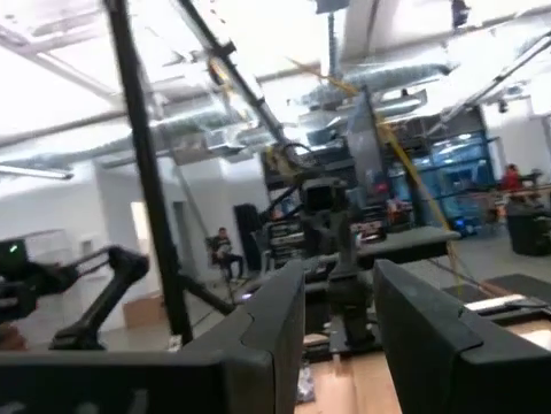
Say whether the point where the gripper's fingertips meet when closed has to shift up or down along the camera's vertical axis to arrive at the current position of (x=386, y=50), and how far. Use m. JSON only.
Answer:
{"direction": "up", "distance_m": 1.863}

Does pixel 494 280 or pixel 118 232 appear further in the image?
pixel 118 232

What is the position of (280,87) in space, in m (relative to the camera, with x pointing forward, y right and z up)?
(4.617, 0.075, 1.469)

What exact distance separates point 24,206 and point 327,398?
18.841 ft

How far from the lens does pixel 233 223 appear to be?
565.6cm

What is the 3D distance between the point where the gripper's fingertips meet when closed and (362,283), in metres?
0.663

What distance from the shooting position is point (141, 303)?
211.94 inches

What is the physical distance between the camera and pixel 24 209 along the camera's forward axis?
5.207 meters

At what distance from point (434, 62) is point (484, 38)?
1.985 ft

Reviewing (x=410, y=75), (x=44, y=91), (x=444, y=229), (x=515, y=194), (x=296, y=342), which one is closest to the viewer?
(x=296, y=342)

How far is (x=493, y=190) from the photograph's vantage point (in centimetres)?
519.4

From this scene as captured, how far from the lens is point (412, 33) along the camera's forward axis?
158.75 inches

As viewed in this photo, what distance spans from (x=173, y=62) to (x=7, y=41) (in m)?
1.340

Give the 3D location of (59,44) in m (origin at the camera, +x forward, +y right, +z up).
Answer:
(3.396, -1.870, 1.413)

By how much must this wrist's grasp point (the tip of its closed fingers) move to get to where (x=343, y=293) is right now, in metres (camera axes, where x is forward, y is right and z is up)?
(0.625, 0.117, -0.154)

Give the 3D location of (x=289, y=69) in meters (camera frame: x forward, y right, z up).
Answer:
(4.316, 0.176, 1.590)

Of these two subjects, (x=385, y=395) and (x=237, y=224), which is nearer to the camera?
(x=385, y=395)

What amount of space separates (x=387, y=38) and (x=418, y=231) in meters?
3.391

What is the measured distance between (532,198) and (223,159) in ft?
14.402

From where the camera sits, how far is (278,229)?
58.2cm

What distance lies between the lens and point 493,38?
415.4 centimetres

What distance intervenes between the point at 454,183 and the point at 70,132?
209.55 inches

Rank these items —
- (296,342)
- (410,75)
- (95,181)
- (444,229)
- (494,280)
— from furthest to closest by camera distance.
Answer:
(95,181) → (410,75) → (494,280) → (444,229) → (296,342)

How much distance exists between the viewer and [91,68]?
3922mm

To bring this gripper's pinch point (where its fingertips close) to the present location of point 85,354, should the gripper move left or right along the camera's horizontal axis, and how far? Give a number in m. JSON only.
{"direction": "left", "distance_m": 0.038}

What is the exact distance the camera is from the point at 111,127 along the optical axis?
16.122 ft

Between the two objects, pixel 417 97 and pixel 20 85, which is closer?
pixel 20 85
